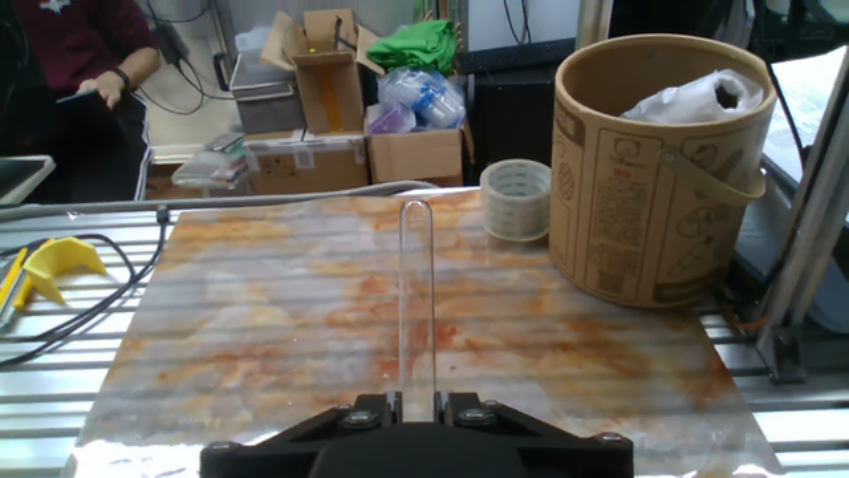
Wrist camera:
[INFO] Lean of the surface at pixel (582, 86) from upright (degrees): 8
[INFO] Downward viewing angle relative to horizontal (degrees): 38
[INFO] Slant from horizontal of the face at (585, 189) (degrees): 86
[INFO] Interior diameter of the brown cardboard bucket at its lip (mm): 179
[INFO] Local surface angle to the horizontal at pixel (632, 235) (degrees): 87
